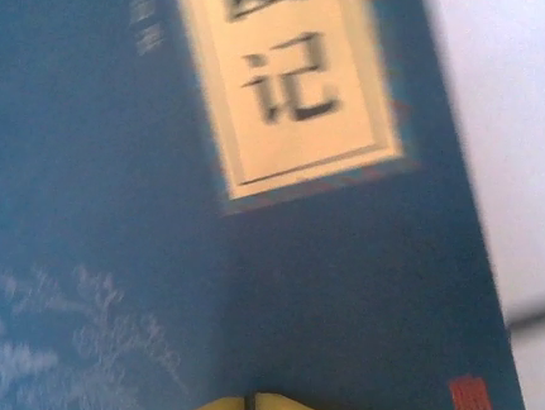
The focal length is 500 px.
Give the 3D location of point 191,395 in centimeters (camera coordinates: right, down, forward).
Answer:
(-1.6, 3.9, 9.8)

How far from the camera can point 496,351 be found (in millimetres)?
84

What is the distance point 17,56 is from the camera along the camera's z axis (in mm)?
107

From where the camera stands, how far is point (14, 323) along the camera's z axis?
11.1 centimetres

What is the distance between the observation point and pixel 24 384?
0.365 feet

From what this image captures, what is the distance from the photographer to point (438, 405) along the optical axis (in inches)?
3.37

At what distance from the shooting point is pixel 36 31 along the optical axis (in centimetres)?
10.6

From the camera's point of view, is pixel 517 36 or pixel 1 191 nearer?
pixel 517 36

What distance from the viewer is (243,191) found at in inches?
3.69

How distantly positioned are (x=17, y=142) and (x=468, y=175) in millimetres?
92

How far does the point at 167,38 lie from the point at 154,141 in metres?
0.02

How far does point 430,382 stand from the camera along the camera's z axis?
86 mm

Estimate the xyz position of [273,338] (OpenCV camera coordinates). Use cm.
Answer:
(0.0, 2.5, 9.3)

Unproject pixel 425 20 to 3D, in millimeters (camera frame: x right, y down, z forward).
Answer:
(25, -30, 87)

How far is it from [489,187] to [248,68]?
47mm

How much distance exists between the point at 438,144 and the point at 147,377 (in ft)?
0.24

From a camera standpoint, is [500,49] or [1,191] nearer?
[500,49]

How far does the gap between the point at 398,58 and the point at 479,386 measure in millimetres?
57

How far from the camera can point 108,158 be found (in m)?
0.10

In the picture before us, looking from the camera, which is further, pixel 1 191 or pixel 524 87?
pixel 1 191
